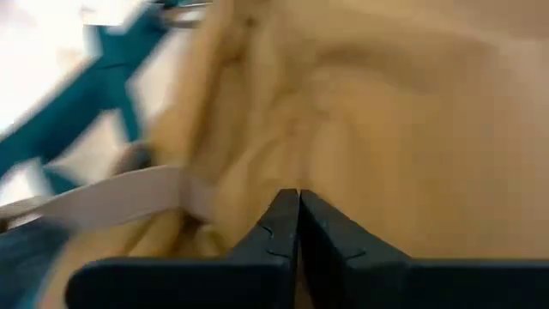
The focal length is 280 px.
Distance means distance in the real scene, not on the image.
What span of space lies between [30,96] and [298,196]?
0.26m

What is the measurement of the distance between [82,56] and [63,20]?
7.0 cm

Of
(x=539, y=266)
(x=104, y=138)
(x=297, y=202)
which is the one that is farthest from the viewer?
(x=104, y=138)

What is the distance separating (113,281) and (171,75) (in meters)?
0.24

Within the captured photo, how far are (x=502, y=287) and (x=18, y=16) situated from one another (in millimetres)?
419

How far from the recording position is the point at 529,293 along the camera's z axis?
3.5 centimetres

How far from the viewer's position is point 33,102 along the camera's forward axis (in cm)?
22.5

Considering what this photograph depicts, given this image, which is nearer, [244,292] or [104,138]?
[244,292]

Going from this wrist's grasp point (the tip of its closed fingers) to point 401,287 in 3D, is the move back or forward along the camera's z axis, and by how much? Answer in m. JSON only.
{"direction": "back", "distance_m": 0.071}

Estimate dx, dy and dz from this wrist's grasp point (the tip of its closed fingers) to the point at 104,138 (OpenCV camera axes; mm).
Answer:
(-137, -30, 96)

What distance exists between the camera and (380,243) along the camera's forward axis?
2.55 inches

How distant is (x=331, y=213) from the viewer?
0.08 meters

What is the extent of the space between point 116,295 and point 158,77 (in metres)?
0.24

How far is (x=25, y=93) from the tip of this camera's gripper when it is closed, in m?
0.26

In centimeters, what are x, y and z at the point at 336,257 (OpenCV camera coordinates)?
(1.4, 2.3, 6.3)

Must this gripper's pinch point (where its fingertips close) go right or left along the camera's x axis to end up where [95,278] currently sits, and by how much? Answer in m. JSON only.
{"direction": "left", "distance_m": 0.032}

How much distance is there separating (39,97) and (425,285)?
0.970ft

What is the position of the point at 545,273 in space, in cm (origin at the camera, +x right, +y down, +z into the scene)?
(3.4, 1.5, 3.4)

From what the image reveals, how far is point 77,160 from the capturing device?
0.20 m

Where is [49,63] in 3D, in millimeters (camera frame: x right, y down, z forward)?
(-206, -84, 251)

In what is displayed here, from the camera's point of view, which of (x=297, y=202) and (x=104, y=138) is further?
(x=104, y=138)

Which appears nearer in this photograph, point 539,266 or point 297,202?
point 539,266

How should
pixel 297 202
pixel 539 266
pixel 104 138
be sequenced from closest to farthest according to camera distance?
pixel 539 266, pixel 297 202, pixel 104 138

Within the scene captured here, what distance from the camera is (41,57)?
255 millimetres

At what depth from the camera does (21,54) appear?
255mm

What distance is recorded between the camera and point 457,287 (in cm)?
3.4

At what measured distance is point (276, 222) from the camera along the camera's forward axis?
2.95 inches
